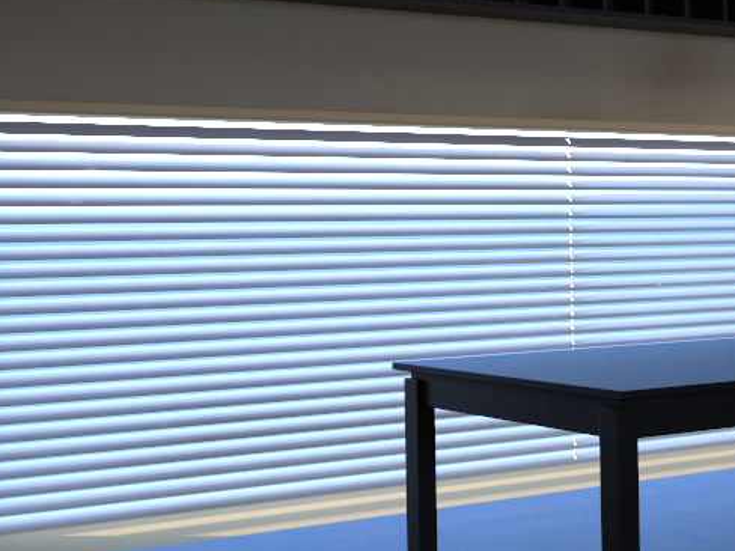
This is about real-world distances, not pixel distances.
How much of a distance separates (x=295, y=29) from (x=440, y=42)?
608mm

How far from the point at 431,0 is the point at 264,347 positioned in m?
1.37

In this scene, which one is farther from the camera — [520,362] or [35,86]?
[35,86]

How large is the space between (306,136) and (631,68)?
4.50 feet

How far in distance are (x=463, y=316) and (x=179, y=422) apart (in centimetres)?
130

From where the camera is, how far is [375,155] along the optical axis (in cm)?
512

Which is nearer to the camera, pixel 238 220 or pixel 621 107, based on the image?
pixel 238 220

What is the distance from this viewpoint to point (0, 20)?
3951 mm

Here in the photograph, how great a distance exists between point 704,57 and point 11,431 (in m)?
3.17

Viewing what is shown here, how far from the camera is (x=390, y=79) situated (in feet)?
15.6

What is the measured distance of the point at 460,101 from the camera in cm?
491

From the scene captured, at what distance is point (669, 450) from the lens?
5.99m

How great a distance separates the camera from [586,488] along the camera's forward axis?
202 inches

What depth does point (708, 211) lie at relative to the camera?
6.14 metres

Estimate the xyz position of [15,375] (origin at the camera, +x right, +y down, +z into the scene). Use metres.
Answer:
(-1.17, 0.33, 4.37)

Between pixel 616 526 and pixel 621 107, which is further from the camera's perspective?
pixel 621 107

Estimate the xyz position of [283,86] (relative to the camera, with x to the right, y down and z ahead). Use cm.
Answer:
(-28, -64, 450)

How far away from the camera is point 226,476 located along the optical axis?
483 cm

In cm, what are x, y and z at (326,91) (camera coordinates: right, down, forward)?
(-14, -64, 459)

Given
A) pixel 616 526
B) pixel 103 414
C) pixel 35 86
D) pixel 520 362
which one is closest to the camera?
pixel 616 526

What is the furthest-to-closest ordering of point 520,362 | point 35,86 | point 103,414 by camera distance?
point 103,414, point 35,86, point 520,362

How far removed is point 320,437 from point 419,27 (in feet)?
5.10

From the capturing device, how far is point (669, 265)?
19.7 ft
